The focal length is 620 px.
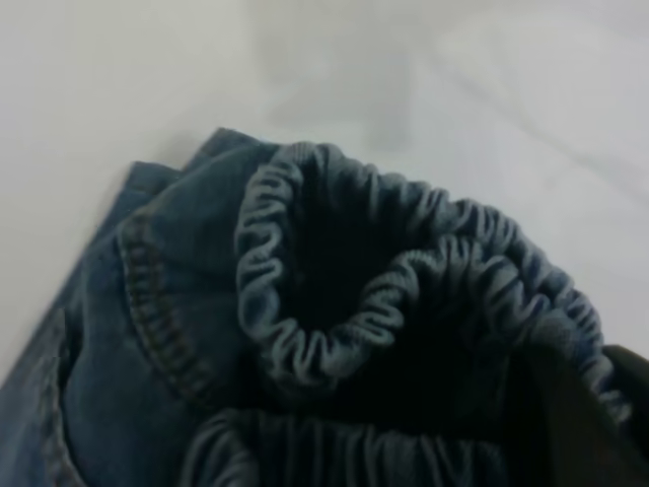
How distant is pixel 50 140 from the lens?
33.2cm

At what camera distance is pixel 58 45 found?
342 mm

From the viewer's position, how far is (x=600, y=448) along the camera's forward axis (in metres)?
0.090

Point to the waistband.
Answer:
[334, 303]

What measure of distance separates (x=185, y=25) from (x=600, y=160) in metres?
0.261

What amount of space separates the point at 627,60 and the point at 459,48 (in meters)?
0.114

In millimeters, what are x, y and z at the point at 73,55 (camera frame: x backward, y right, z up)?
(-342, -141, 107)

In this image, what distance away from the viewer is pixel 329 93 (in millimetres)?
363

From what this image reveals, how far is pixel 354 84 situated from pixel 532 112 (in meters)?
0.113

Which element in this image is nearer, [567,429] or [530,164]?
[567,429]

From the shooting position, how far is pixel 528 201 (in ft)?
1.223

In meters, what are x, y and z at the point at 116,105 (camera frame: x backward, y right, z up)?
(-0.339, -0.117, 0.079)

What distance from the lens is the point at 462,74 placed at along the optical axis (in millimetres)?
384

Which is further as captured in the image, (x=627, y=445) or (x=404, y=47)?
(x=404, y=47)

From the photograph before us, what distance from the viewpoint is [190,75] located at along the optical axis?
34.8 centimetres

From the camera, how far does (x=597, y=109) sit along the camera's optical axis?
1.295ft

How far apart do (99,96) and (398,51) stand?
0.174 meters

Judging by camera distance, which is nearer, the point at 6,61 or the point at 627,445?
the point at 627,445
